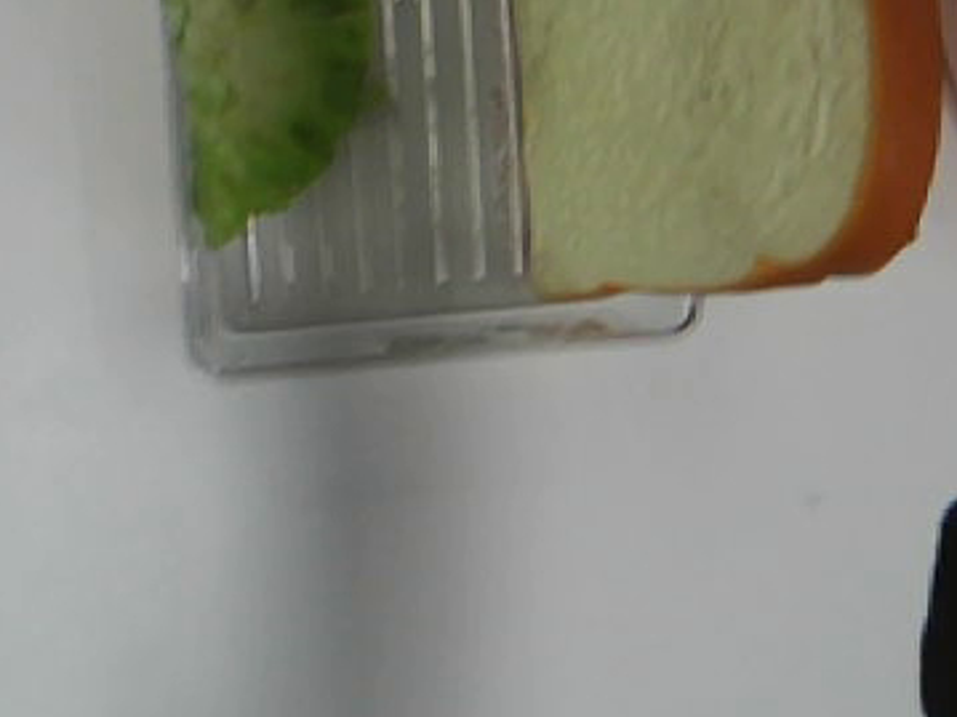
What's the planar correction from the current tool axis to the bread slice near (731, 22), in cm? 6.9 right / 1.8 up
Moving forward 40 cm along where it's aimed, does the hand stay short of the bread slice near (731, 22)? no
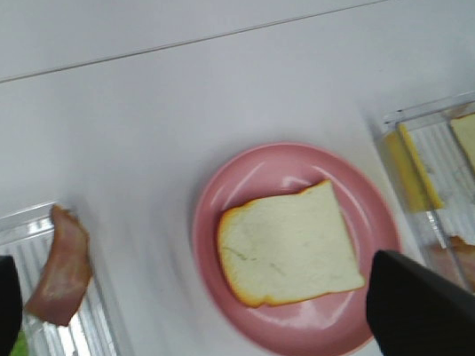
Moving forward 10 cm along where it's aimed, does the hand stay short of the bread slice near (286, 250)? yes
